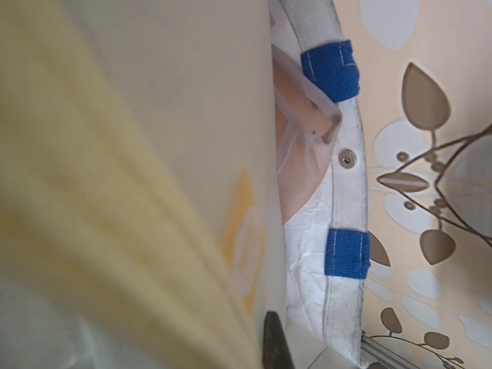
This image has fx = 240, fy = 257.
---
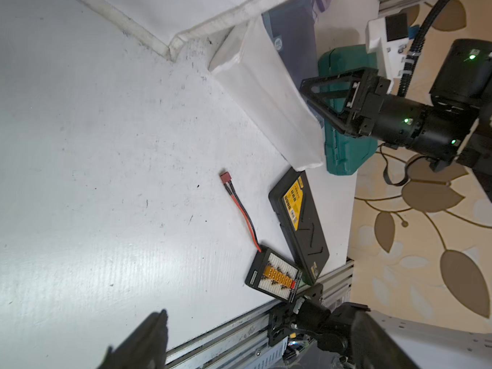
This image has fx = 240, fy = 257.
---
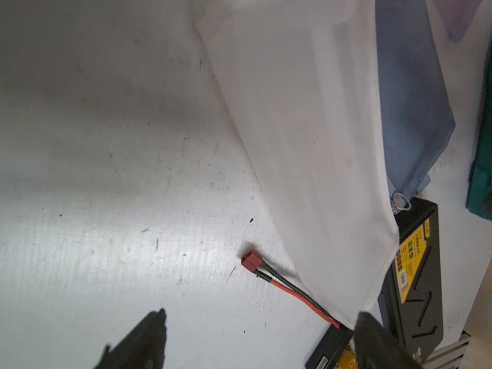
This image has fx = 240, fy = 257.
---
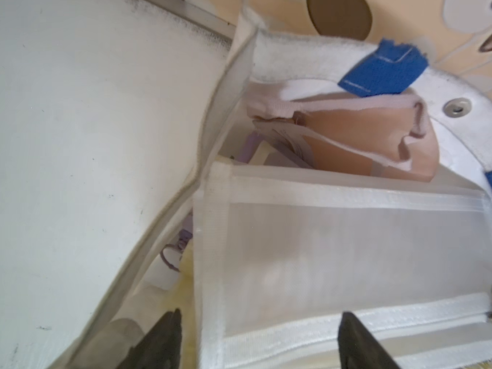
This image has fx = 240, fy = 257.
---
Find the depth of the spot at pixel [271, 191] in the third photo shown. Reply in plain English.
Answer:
Roughly 186 millimeters.
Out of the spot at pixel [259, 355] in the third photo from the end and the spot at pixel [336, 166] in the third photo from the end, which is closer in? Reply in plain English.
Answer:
That's the spot at pixel [259, 355] in the third photo from the end.
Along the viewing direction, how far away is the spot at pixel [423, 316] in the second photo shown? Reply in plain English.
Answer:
It's 618 millimeters away.
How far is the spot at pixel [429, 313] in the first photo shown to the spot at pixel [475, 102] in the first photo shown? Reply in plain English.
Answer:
approx 427 millimeters
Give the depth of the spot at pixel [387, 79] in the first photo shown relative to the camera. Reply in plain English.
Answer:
I'd estimate 308 millimeters.
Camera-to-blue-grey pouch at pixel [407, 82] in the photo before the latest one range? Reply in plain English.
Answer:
About 220 millimeters.
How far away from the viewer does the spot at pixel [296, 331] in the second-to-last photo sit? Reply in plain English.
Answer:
It's roughly 236 millimeters from the lens.
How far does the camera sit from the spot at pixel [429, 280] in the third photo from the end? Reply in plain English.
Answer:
Roughly 610 millimeters.
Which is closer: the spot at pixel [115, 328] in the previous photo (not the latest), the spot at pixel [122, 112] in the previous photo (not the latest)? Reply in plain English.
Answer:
Pretty sure it's the spot at pixel [122, 112] in the previous photo (not the latest).
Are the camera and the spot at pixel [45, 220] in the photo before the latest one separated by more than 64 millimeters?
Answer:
yes
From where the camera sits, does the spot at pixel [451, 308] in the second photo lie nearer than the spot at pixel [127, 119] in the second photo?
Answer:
no
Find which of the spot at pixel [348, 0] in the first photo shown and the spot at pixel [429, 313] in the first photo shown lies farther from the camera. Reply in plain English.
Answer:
It's the spot at pixel [429, 313] in the first photo shown.
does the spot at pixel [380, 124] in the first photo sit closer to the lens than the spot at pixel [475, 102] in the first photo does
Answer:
no
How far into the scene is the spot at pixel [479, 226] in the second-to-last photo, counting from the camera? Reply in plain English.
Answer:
I'd estimate 366 millimeters.
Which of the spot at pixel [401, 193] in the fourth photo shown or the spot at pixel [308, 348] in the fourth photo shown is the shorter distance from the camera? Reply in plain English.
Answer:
The spot at pixel [308, 348] in the fourth photo shown is nearer the lens.
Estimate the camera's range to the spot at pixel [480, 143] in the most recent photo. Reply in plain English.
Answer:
I'd estimate 158 millimeters.
